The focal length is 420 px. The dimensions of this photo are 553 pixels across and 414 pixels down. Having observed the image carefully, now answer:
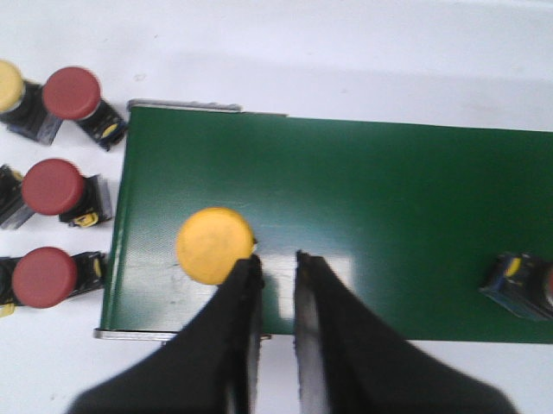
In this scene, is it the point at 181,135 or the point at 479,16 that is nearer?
the point at 181,135

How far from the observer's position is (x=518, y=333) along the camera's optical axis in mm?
278

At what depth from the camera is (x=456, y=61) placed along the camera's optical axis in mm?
389

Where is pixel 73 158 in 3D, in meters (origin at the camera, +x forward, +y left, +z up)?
(0.353, 0.169, 0.025)

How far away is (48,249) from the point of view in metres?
0.268

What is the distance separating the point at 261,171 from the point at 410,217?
0.107 meters

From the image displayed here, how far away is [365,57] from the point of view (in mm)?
386

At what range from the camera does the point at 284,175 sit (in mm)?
292

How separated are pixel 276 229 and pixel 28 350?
0.713 ft

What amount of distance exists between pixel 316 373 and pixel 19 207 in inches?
12.06

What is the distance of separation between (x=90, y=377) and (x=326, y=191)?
0.752ft

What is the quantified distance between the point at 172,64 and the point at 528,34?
1.082 ft

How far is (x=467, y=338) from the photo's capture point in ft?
0.906

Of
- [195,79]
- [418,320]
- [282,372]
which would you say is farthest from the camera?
[195,79]

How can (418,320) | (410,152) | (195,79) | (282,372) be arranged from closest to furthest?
(418,320) < (410,152) < (282,372) < (195,79)

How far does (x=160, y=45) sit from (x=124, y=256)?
199 millimetres

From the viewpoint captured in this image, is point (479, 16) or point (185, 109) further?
point (479, 16)

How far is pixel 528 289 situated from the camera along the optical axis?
25.5 centimetres

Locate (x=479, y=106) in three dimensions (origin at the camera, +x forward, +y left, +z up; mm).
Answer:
(382, -181, 73)

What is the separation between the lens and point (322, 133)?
298 millimetres

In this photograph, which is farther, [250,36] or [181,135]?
[250,36]

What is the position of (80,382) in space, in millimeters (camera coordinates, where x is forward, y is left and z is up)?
(325, 150, -148)

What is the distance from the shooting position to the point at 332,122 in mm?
300
